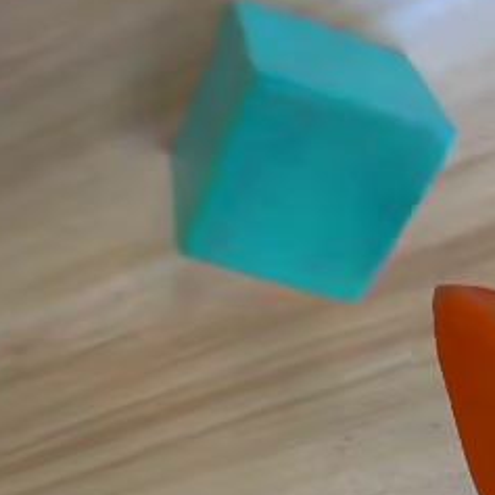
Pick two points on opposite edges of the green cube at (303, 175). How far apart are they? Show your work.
True size ≈ 5.6 cm
Opposite edges: (268, 281), (351, 31)
Apparent size = √((351 - 268)² + (281 - 31)²) = 263 px
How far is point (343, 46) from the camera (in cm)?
16.5
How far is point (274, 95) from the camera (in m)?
0.141
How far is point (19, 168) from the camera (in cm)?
19.6
